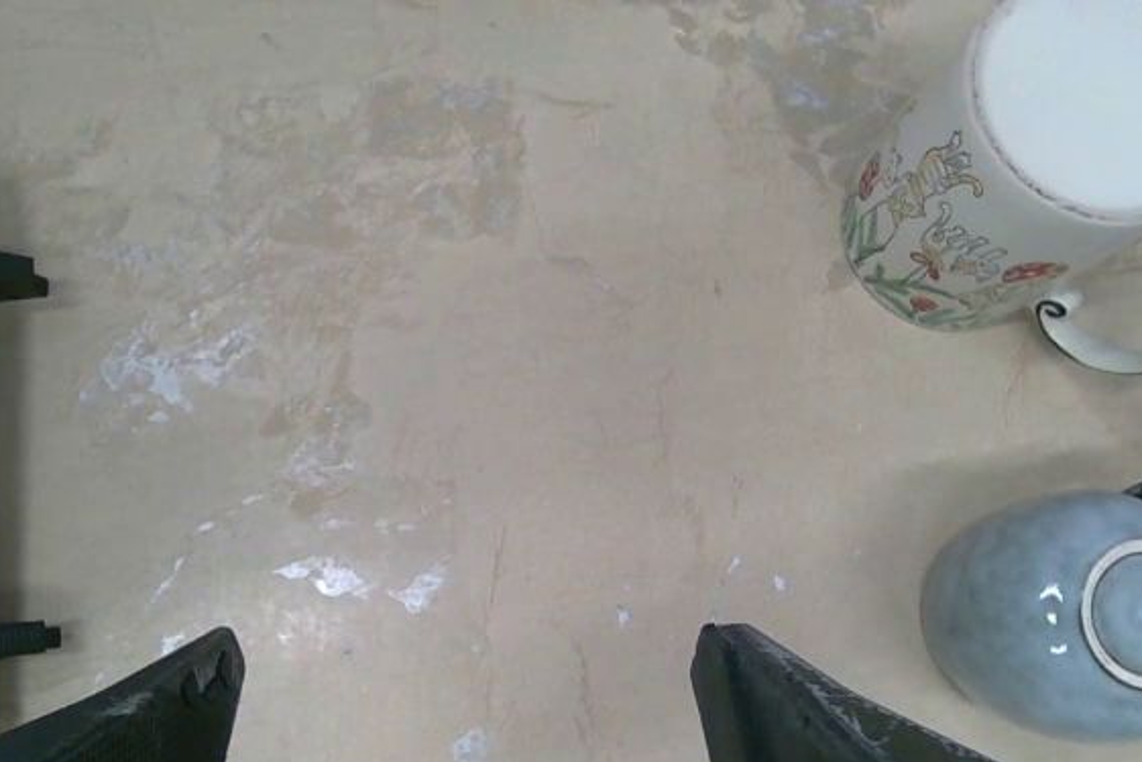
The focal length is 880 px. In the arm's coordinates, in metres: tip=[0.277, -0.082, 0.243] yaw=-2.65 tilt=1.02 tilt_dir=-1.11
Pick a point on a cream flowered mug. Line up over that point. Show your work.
Cream flowered mug: pixel (1061, 174)
Going straight down, the gripper lands at: (484, 657)
Gap right in the image ≈ 0.198 m
Gap up in the image ≈ 0.165 m
Image right, in the arm's axes = (cos(yaw), sin(yaw)) = (cos(-2.65), sin(-2.65)) = (-0.882, -0.472)
Image up, in the arm's axes = (-sin(yaw), cos(yaw)) = (0.472, -0.882)
Move = gap right · image right + gap up · image up = 0.198 · (-0.882, -0.472) + 0.165 · (0.472, -0.882) = (-0.097, -0.239) m
New position = tip + move = (0.277, -0.082) + (-0.097, -0.239) = (0.180, -0.321) m
Distance to move = √((-0.097)² + (-0.239)²) = 0.258 m
Lined up before the move (within 0.02 m)? 0.258 ≥ 0.02, so no
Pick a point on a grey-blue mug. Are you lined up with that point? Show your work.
Grey-blue mug: pixel (1092, 636)
Going straight down, the gripper lands at: (484, 657)
Gap right in the image ≈ 0.210 m
Gap up in the image ≈ 0.008 m
Image right, in the arm's axes = (cos(yaw), sin(yaw)) = (cos(-2.65), sin(-2.65)) = (-0.882, -0.472)
Image up, in the arm's axes = (-sin(yaw), cos(yaw)) = (0.472, -0.882)
Move = gap right · image right + gap up · image up = 0.210 · (-0.882, -0.472) + 0.008 · (0.472, -0.882) = (-0.181, -0.106) m
New position = tip + move = (0.277, -0.082) + (-0.181, -0.106) = (0.096, -0.188) m
Distance to move = √((-0.181)² + (-0.106)²) = 0.210 m
Lined up (within 0.02 m)? 0.210 ≥ 0.02, so no
